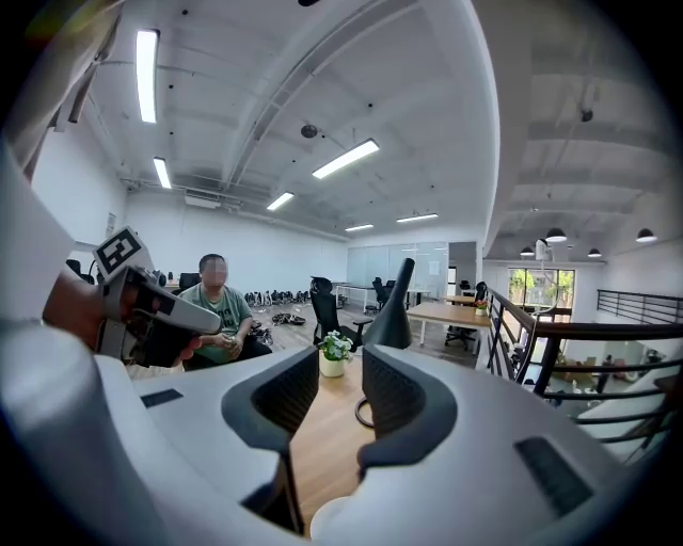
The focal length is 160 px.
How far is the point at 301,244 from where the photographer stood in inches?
235.44

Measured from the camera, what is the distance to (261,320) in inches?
135.52

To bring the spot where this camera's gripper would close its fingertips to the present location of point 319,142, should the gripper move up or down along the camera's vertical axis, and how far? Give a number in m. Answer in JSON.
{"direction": "up", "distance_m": 2.506}

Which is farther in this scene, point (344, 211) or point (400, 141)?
point (344, 211)

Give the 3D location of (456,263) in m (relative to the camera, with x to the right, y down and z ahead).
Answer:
(3.691, -0.186, 4.616)

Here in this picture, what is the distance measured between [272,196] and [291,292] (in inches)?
132.60

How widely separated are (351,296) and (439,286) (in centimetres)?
300.4

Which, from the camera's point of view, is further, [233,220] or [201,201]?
[233,220]

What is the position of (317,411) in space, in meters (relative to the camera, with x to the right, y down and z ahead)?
(-0.085, 0.470, 0.427)

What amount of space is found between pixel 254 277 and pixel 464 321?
208.88 inches

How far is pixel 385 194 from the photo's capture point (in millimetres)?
4575

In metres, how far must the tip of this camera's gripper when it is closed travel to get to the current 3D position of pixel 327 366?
0.65

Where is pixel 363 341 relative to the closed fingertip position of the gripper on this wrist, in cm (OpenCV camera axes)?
(6.4, 15.0, 32.1)

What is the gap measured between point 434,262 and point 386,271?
5.630ft

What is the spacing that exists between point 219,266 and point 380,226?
5860 mm

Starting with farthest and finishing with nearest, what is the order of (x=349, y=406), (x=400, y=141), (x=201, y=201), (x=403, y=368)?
(x=201, y=201) > (x=400, y=141) > (x=349, y=406) > (x=403, y=368)

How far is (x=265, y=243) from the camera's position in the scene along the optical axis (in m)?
5.02

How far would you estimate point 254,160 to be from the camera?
9.645ft

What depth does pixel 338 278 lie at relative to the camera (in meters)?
6.71

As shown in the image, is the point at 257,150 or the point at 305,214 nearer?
the point at 257,150

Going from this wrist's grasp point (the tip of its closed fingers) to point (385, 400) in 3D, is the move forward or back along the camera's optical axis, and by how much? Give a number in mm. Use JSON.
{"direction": "back", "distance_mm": 28}

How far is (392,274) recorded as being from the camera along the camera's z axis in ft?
18.58

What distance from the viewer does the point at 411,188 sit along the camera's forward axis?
4.04 metres

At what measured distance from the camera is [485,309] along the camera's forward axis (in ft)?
5.13

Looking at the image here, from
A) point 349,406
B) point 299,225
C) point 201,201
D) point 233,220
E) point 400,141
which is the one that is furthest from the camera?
point 299,225

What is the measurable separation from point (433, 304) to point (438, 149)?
9.666 ft

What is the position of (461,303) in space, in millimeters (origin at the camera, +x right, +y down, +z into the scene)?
(2476, 709, 2881)
